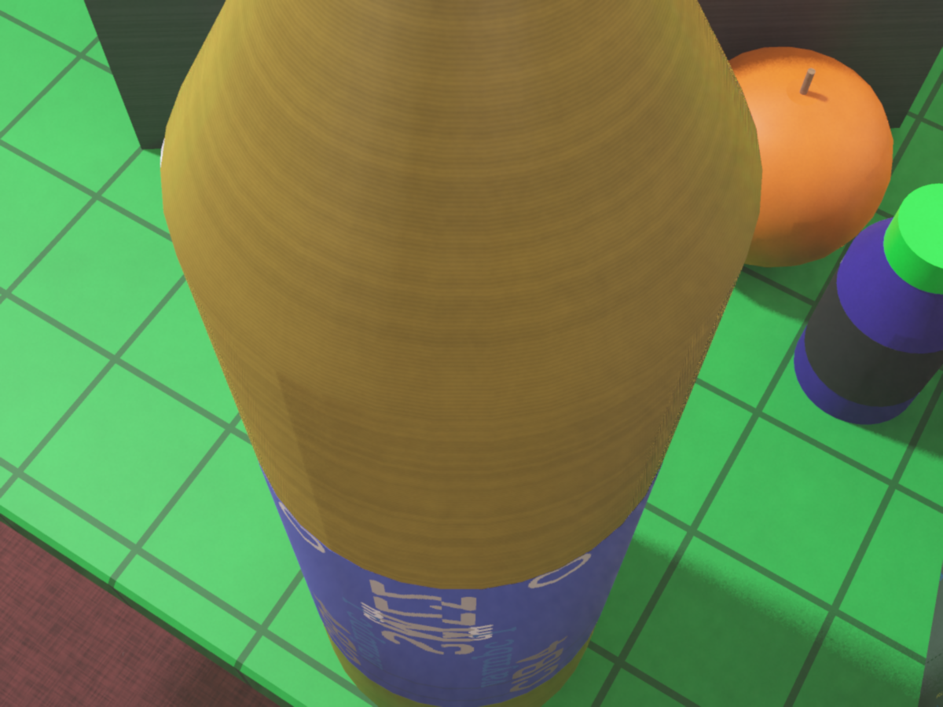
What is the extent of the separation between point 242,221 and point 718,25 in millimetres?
303

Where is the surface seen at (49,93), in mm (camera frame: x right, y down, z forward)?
(-169, -104, 471)

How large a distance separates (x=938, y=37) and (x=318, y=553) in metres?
0.313

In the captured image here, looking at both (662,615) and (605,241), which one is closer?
(605,241)

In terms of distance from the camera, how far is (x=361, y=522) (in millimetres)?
197

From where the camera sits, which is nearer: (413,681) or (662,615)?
(413,681)

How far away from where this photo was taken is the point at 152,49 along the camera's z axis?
41.0 centimetres

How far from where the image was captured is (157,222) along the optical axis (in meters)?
0.443

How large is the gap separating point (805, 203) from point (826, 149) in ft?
0.059

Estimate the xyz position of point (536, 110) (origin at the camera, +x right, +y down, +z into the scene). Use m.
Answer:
(0.007, -0.027, 0.129)

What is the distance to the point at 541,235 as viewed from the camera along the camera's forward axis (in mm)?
138

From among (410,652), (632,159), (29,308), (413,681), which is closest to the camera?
(632,159)

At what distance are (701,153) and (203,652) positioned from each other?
0.292 metres

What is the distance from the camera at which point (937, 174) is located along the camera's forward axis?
457 mm

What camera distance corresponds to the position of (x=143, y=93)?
16.92 inches

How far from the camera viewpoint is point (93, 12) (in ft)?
1.290

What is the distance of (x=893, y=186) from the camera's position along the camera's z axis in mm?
454

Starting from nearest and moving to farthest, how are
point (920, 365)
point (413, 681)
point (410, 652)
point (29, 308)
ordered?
point (410, 652)
point (413, 681)
point (920, 365)
point (29, 308)

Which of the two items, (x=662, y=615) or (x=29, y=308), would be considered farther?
(x=29, y=308)

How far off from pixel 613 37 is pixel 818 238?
28.2 centimetres

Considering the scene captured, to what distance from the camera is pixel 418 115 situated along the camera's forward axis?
129mm

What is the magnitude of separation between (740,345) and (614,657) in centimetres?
12.3

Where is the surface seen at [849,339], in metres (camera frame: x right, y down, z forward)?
(0.120, -0.004, 0.371)
